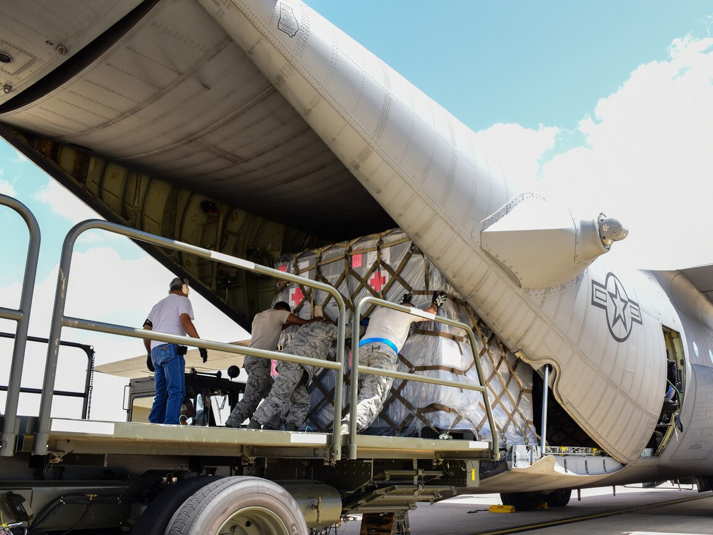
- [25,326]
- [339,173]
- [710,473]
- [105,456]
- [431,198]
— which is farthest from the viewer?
[710,473]

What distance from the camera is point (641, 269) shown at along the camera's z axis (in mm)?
10645

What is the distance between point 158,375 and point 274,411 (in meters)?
1.21

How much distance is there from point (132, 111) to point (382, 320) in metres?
3.17

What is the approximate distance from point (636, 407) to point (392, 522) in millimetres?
3645

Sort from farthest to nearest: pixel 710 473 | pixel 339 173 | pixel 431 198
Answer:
pixel 710 473 > pixel 339 173 > pixel 431 198

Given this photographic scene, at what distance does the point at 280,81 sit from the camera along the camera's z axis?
571 cm

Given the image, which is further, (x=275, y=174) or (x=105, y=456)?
(x=275, y=174)

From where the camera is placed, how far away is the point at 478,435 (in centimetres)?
651

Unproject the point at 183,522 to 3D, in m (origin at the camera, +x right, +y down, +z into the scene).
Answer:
(-1.02, 1.51, 3.91)

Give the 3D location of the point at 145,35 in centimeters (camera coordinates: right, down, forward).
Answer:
(-174, -192, 561)

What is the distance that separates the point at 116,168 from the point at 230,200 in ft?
4.72

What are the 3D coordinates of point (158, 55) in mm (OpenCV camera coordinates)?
(-1703, -1829, 5844)

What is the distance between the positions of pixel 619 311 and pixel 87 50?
259 inches

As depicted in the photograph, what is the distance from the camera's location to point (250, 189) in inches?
324

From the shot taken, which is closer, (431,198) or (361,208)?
(431,198)

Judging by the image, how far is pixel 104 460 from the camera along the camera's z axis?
14.4 feet

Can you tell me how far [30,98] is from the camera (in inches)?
248

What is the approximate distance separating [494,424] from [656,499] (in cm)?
1344

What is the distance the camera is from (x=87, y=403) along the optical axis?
6.56 metres

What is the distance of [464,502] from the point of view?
17068 millimetres

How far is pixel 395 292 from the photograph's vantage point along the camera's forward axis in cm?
738

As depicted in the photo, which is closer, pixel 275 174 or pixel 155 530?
pixel 155 530
